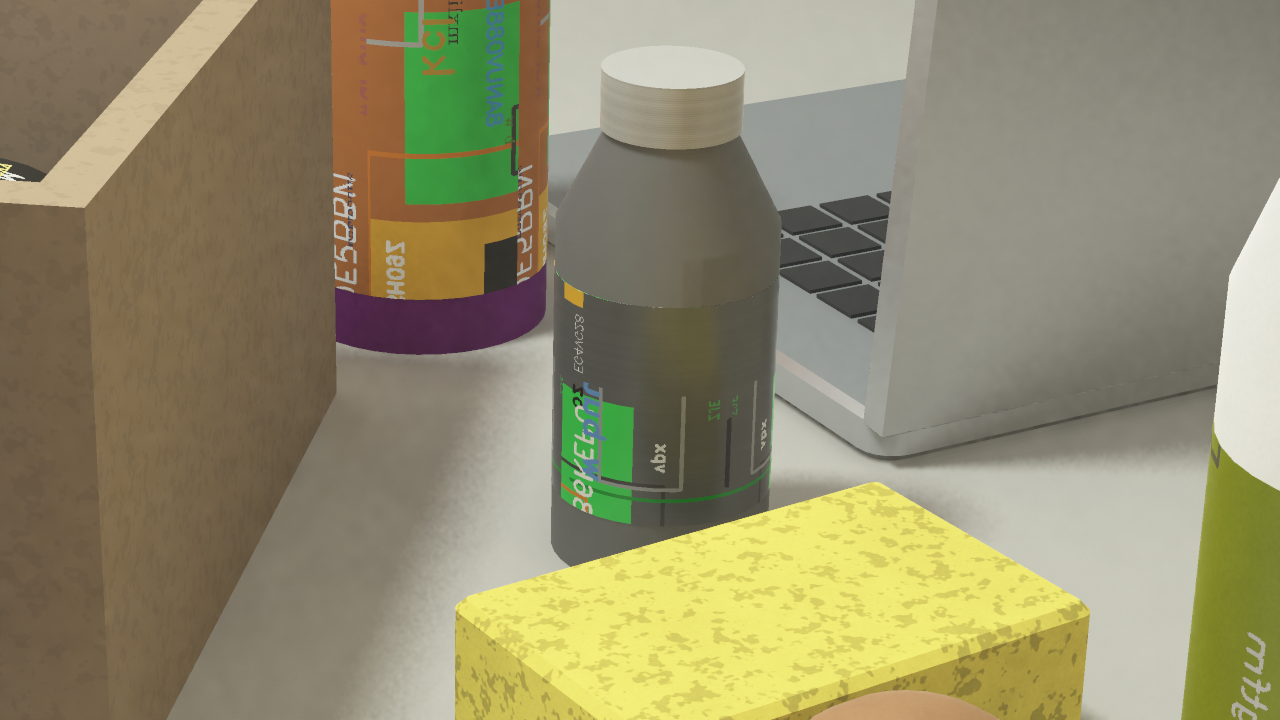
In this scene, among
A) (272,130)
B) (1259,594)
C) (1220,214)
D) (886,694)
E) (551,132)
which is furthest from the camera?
(551,132)

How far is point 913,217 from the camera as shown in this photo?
26.80 inches

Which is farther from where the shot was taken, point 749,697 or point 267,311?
point 267,311

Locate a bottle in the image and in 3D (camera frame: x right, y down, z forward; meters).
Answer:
(663, 312), at (0.005, -0.010, 0.626)

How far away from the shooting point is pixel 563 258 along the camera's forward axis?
0.637 m

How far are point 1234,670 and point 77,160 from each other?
0.222 m

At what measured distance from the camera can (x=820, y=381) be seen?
729mm

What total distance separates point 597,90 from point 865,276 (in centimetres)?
20.5

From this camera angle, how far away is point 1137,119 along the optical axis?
0.702 m

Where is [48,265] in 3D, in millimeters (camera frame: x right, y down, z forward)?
(-101, -16, 519)

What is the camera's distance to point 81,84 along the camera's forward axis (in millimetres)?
709

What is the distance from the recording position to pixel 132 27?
2.302 feet

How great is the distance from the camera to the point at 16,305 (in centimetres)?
52.3

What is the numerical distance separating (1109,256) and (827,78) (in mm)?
284

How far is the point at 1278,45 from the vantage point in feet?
2.345

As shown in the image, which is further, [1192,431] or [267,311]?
[1192,431]

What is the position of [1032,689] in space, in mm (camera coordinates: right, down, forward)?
(74, 62, 571)

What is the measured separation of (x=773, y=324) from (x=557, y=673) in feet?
0.417
